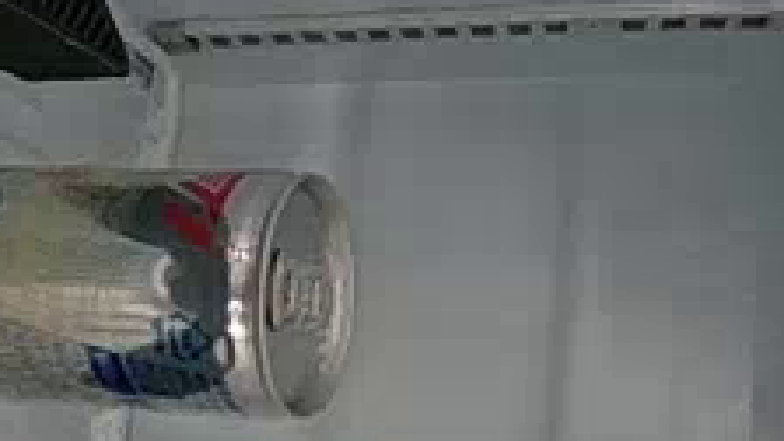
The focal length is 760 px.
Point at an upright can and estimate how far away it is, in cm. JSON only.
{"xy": [71, 285], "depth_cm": 14.6}
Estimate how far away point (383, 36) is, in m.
0.305
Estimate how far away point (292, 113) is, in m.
0.343
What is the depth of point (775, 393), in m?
0.281
